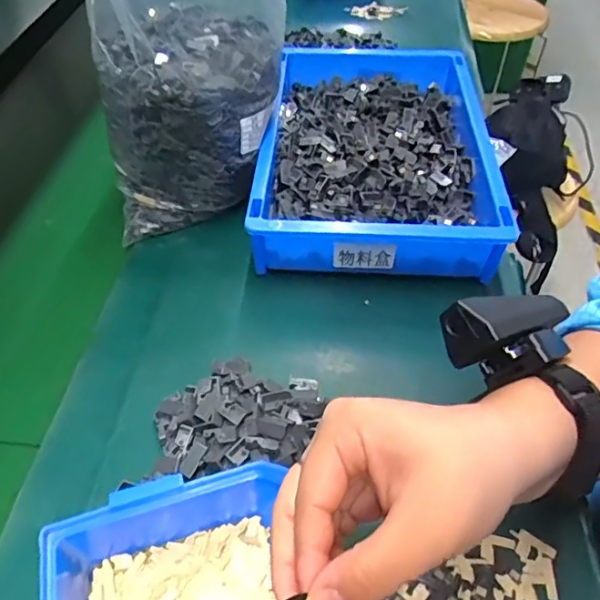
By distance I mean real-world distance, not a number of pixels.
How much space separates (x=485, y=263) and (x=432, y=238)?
0.061m

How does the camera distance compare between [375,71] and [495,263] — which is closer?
[495,263]

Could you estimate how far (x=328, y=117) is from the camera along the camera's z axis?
1.768ft

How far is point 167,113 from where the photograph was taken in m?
0.400

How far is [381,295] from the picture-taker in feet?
1.456

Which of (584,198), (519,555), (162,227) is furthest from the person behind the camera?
(584,198)

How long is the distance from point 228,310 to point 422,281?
0.548ft

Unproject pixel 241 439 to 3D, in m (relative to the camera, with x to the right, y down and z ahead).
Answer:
(-0.038, 0.092, 0.340)

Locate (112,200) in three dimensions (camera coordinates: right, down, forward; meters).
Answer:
(-0.181, -0.096, 0.496)

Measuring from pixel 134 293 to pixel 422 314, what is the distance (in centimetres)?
25.1

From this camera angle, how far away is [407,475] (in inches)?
7.85

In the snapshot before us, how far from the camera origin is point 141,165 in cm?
45.1

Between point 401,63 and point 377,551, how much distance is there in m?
0.547

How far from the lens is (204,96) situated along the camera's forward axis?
0.395 metres

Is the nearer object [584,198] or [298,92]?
[298,92]

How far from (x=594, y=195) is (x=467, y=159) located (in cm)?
140.6

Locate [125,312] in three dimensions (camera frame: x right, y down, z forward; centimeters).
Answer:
(-14.9, 1.1, 43.9)

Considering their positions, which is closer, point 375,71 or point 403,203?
point 403,203

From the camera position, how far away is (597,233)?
1.561 meters

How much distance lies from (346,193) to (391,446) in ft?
0.989

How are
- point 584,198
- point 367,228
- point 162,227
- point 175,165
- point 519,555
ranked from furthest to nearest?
1. point 584,198
2. point 162,227
3. point 175,165
4. point 367,228
5. point 519,555

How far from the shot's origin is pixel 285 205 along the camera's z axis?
463 millimetres

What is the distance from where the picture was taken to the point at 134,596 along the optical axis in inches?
11.25
